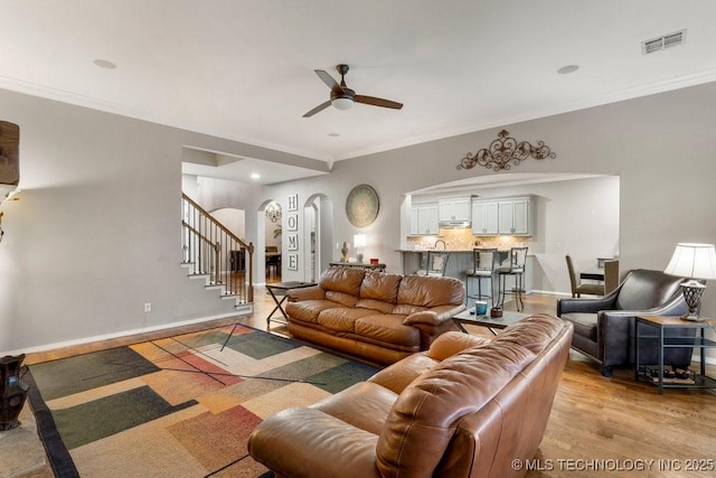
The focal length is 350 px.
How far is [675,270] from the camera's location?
3.10 m

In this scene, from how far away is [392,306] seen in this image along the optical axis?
4078mm

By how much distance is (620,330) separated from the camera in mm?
3281

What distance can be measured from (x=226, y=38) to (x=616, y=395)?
4436 millimetres

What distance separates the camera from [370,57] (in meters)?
3.30

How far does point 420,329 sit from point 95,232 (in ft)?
13.4

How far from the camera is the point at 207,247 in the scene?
6.79 m

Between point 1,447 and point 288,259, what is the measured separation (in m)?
7.15

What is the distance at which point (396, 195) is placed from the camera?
20.7 feet

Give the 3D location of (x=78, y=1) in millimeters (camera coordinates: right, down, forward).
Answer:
(-2010, -1708, 2535)

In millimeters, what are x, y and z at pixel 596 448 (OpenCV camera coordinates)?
(1474, 1291, 2172)

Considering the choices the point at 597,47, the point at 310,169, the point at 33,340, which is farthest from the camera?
the point at 310,169

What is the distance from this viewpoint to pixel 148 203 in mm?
4801

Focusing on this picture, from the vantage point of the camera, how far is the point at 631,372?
11.3ft

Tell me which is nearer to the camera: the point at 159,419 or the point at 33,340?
the point at 159,419

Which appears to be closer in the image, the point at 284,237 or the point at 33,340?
the point at 33,340

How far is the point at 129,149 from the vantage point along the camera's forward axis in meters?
4.63

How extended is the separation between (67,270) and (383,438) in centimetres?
471

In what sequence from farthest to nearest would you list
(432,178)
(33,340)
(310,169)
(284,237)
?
1. (284,237)
2. (310,169)
3. (432,178)
4. (33,340)

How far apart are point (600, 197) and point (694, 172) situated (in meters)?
4.20

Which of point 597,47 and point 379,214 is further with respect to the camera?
point 379,214

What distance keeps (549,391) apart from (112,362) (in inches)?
158

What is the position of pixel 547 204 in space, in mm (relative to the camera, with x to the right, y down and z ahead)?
(4469, -817, 8297)
